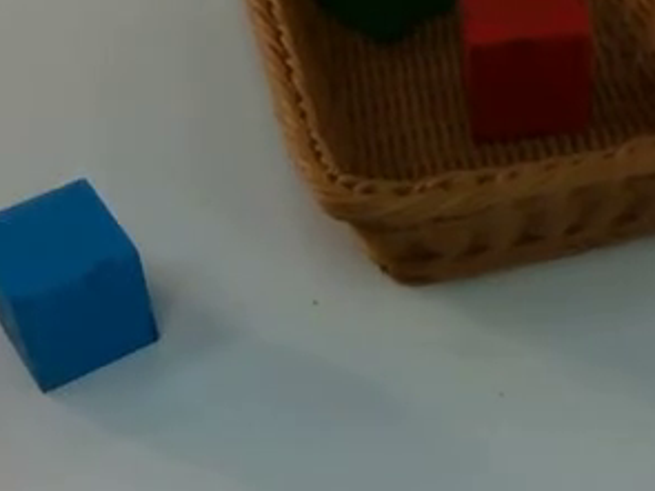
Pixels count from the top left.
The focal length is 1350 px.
Tell me how far into the scene point (x=420, y=294) sits, measured from the camera.
Options: 24.8 cm | 53.5 cm
Answer: 53.5 cm
What's the distance to point (x=83, y=138) from the camera position?
Options: 122.2 cm | 61.8 cm
Answer: 61.8 cm
What's the depth of point (x=607, y=103) in this frame?
Options: 59.3 cm | 33.2 cm
Answer: 59.3 cm
Say the depth of point (x=143, y=74).
Options: 187.0 cm | 317.6 cm | 110.1 cm | 64.9 cm
Answer: 64.9 cm
What's the distance from my viewpoint to point (x=647, y=16)?
Options: 39.6 cm | 142.7 cm | 60.7 cm | 93.1 cm
Answer: 60.7 cm
What's the z-distance of point (x=276, y=314) from the camera?
Options: 37.0 cm | 53.3 cm
Answer: 53.3 cm
